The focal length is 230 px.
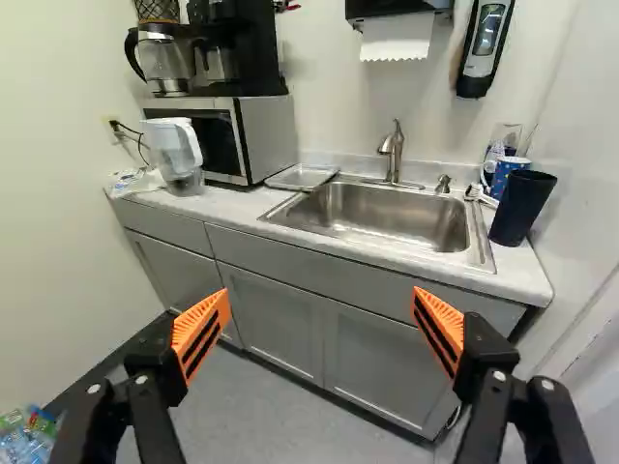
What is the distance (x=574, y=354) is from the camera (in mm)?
333

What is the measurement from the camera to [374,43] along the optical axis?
66.5 cm

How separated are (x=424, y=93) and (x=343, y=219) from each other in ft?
1.790

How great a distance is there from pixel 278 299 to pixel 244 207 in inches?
12.91

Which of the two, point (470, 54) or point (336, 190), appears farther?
point (336, 190)

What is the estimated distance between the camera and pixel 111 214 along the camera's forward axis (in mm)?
973

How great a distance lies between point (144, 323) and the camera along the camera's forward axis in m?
1.235

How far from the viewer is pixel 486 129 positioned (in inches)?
31.46

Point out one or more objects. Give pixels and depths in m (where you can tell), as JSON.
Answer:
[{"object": "microwave", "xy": [232, 134], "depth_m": 0.761}, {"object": "water pitcher", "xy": [175, 153]}, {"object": "sink", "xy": [391, 217], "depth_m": 0.922}, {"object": "blue patterned mug", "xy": [505, 175]}, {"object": "tall dark cup", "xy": [522, 205], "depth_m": 0.491}, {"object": "shallow metal tray", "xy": [303, 177], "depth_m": 0.954}]

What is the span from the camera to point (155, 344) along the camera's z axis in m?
0.115

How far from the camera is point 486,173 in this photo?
2.598 ft

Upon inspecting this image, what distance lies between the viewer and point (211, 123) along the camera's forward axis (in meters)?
0.771

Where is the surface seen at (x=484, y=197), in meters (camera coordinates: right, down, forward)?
(0.530, -0.146, 0.738)

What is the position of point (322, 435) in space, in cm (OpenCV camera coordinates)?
(1.0, 73.9, 87.6)

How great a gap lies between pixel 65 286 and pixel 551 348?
1.509m

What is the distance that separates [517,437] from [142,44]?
1.472m

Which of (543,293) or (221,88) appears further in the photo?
(221,88)

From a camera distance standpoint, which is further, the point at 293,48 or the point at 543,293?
the point at 293,48
